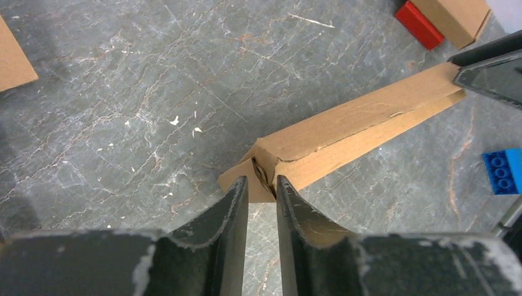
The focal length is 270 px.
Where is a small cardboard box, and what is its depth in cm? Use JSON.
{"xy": [312, 147], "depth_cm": 15.6}
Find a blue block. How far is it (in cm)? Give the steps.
Position in the image: (503, 160)
Opposite edges: (502, 150), (503, 194)
Apparent span = √((503 - 502)² + (194 - 150)²) = 44 px
Real span ≈ 6.5 cm
Distance from the camera = focal length · real span / apparent span = 270 · 6.5 / 44 = 39.9 cm
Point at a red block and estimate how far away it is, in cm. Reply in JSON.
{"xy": [423, 30], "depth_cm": 39.9}
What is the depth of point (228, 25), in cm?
32.2
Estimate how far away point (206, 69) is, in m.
0.303
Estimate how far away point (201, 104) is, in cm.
29.3
